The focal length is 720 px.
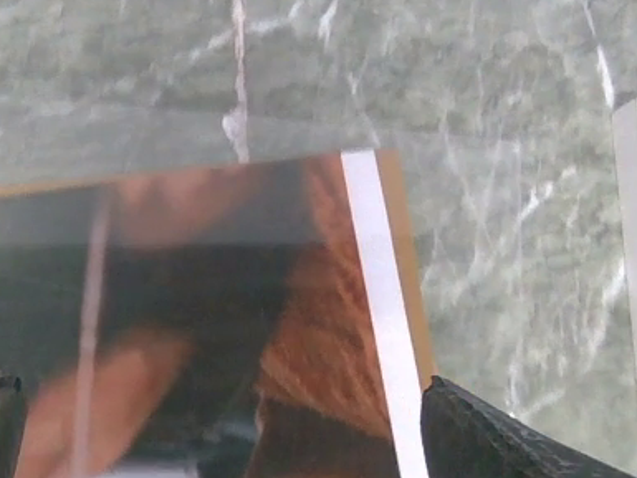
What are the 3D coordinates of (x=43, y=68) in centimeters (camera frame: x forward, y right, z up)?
(31.4, -12.2, 7.6)

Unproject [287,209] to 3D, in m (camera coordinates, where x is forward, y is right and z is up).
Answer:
(0.322, -0.015, 0.013)

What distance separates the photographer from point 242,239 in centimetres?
31.4

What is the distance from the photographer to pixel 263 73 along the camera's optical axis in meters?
0.34

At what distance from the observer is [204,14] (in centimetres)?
33.7

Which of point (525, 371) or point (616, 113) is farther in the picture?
point (616, 113)

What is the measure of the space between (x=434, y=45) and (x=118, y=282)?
189 millimetres

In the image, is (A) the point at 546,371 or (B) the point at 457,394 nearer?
(B) the point at 457,394

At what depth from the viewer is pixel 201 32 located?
334 mm

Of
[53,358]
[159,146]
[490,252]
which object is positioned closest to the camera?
[53,358]

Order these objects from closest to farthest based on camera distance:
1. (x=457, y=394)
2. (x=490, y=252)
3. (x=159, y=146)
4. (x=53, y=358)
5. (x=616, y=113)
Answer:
(x=457, y=394) < (x=53, y=358) < (x=159, y=146) < (x=490, y=252) < (x=616, y=113)

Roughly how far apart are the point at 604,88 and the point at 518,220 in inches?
3.36

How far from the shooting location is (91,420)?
0.28 metres

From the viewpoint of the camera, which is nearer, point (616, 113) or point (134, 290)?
point (134, 290)

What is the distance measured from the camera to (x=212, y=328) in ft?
0.99

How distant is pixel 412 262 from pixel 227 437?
114 mm

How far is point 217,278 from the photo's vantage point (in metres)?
0.31

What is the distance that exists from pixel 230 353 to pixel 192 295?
0.03m

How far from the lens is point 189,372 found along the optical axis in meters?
0.30

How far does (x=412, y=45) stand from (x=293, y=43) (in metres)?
0.06

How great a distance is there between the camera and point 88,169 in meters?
0.31

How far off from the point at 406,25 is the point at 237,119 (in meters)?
0.10

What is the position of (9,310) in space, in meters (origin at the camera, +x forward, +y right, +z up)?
(0.285, -0.129, -0.029)
